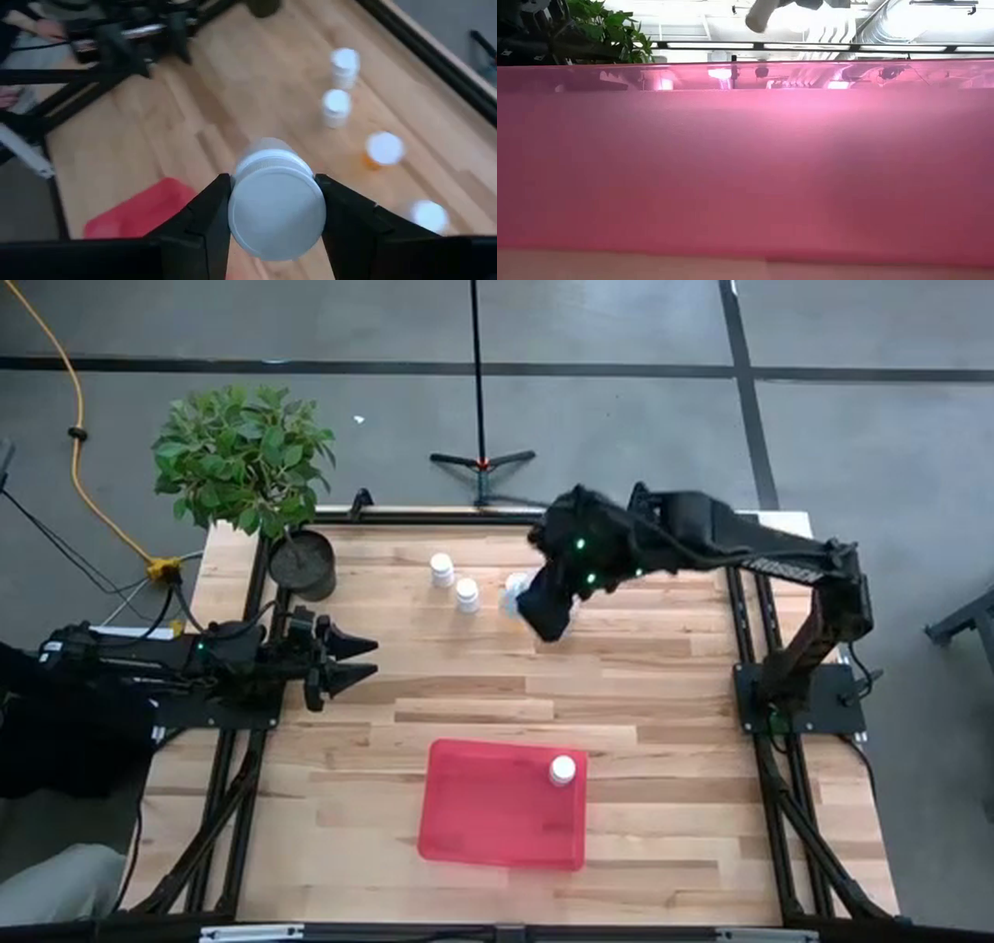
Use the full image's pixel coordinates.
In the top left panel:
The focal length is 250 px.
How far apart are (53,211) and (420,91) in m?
0.75

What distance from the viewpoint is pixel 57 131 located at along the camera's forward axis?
0.59 metres

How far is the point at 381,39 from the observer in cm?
45.4

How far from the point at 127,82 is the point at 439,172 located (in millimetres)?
628

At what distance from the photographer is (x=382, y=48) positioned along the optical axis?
17.65 inches

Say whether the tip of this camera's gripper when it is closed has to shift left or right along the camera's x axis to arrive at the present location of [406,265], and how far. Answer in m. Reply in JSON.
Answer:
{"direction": "right", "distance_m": 0.021}

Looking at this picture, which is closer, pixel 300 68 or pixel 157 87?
pixel 300 68

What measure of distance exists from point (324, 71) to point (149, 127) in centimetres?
36.7

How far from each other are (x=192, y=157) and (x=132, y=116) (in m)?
0.18

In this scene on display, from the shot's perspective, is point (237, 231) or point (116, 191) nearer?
point (237, 231)

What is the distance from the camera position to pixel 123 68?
0.34m

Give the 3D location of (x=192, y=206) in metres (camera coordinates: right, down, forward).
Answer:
(-0.018, 0.020, 0.074)

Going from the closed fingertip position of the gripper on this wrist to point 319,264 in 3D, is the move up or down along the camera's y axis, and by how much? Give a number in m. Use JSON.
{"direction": "down", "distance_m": 0.169}

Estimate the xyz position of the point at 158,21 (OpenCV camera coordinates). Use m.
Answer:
(-0.138, -0.175, 0.369)

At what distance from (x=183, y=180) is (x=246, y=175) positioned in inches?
16.06

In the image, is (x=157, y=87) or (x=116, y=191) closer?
(x=116, y=191)

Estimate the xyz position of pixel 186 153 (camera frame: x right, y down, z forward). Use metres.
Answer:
(-0.127, 0.026, 0.486)

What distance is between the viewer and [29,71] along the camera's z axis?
1.555 ft

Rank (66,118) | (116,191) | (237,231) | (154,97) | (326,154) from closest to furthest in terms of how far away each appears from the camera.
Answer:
1. (237,231)
2. (326,154)
3. (116,191)
4. (154,97)
5. (66,118)

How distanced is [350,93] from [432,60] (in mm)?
136

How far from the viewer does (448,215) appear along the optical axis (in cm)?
35.4

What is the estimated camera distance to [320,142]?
42.9 cm

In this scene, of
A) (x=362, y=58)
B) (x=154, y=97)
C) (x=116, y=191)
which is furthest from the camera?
(x=154, y=97)

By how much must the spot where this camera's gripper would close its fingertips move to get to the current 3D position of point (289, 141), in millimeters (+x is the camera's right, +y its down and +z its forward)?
(55, -16, 333)

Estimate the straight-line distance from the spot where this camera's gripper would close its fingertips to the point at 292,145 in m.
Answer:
0.34

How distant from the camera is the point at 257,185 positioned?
0.09m

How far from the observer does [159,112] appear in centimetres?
53.0
